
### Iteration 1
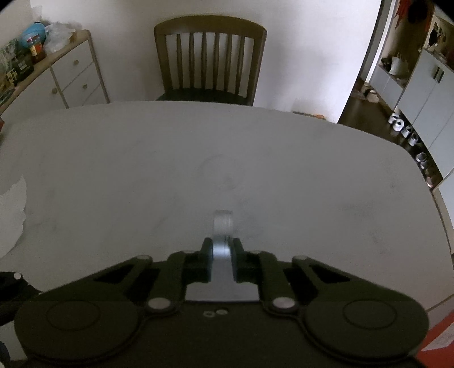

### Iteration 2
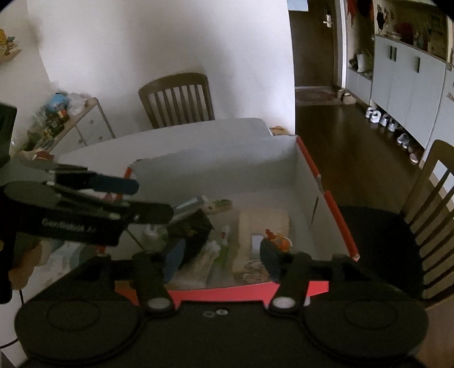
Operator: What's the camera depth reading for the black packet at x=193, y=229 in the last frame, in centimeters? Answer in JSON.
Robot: {"estimate_cm": 27.1}
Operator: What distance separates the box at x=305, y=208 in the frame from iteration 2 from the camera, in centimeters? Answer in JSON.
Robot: {"estimate_cm": 31.1}
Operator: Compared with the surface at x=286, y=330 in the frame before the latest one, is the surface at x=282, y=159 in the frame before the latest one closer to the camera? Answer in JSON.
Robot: {"estimate": false}
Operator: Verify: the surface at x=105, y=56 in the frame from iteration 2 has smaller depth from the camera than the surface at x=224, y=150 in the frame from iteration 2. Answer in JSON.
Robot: {"estimate": false}
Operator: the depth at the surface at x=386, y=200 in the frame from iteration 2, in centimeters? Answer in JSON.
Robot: {"estimate_cm": 113.6}
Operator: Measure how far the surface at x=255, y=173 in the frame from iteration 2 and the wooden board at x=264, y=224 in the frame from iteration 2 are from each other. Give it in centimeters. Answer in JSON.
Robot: {"estimate_cm": 9.4}
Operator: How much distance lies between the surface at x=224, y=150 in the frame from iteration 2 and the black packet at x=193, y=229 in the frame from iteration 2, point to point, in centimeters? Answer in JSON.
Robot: {"estimate_cm": 12.8}
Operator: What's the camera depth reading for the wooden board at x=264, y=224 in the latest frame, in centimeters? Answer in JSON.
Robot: {"estimate_cm": 29.3}
